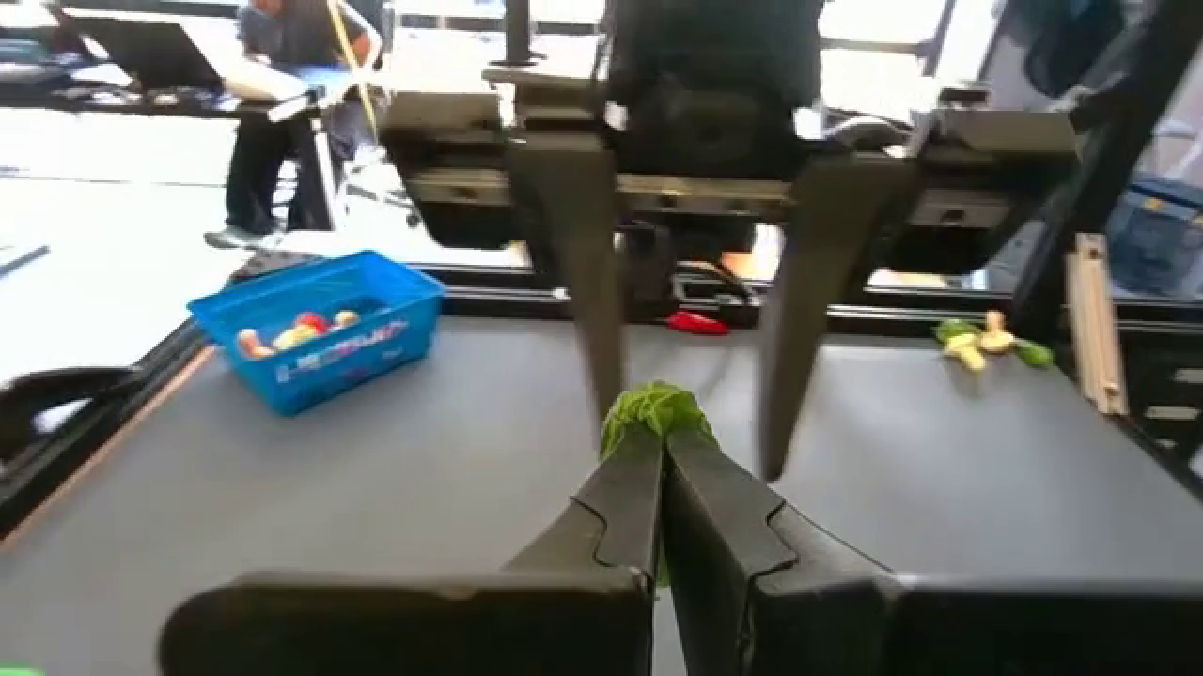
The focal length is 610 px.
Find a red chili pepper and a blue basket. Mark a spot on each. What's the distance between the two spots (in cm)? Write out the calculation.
Red chili pepper: pixel (687, 322), depth: about 54.3 cm
Blue basket: pixel (361, 282), depth: about 53.5 cm
Offset in the image plane: about 28.9 cm
Depth offset = 54.3 - 53.5 = 0.8 cm
Straight-line distance = sqrt(offset in the image plane^2 + depth offset^2) = sqrt(28.9^2 + 0.8^2) = 28.9 cm
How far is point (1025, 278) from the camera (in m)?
0.56
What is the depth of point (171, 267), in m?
2.48
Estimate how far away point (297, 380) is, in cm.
41.1
